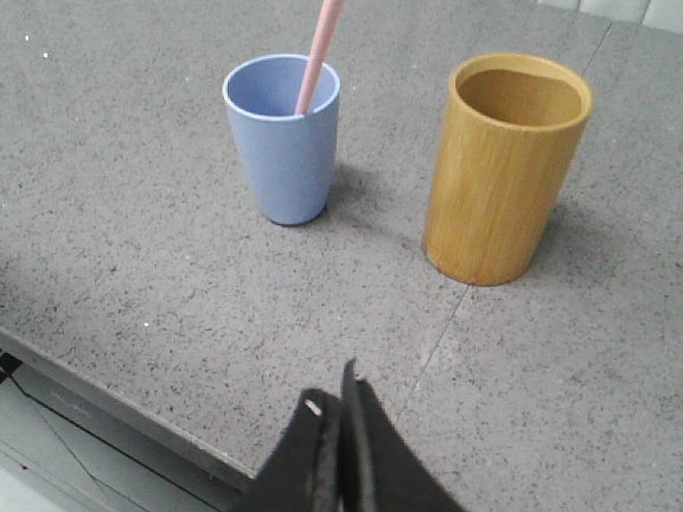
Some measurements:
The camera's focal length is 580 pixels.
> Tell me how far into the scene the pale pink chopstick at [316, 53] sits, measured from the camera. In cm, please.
about 31.2 cm
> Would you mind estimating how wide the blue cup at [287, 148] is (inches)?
about 2.7 in
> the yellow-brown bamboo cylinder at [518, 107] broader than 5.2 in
no
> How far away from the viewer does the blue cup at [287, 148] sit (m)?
about 0.380 m
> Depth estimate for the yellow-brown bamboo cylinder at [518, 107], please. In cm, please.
about 37.8 cm
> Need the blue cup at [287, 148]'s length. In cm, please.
about 12.0 cm
